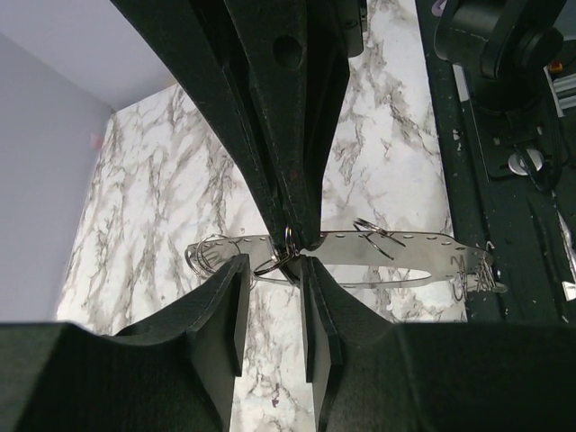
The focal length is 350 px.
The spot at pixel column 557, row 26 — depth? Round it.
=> From where the picture was taken, the spot at pixel column 557, row 26 is about 39 centimetres away.
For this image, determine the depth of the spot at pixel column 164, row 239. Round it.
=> From the lens, the spot at pixel column 164, row 239 is about 58 centimetres away.
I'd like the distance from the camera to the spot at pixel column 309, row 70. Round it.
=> From the lens, the spot at pixel column 309, row 70 is about 13 centimetres away.
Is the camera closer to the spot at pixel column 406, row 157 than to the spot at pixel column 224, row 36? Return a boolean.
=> false
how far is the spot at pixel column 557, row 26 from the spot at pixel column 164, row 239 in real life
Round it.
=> Measured point to point, the spot at pixel column 164, row 239 and the spot at pixel column 557, row 26 are 60 centimetres apart.
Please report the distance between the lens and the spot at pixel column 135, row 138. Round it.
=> The spot at pixel column 135, row 138 is at a depth of 75 centimetres.
